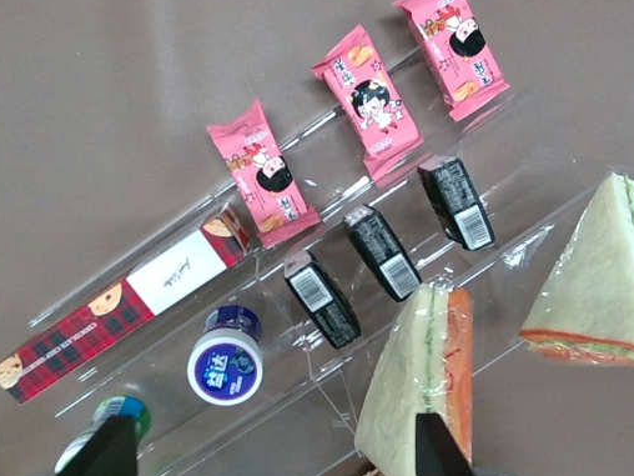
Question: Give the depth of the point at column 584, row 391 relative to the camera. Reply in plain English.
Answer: Along the camera's viewing axis, the point at column 584, row 391 is 56.1 cm out.

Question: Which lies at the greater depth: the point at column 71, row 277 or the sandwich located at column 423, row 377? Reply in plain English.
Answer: Of the point at column 71, row 277 and the sandwich located at column 423, row 377, the one sitting further away is the point at column 71, row 277.

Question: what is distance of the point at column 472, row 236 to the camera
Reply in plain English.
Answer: The distance between the lens and the point at column 472, row 236 is 37.3 cm.

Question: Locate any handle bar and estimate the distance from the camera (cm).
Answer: No handle bar in view, so I can't say.

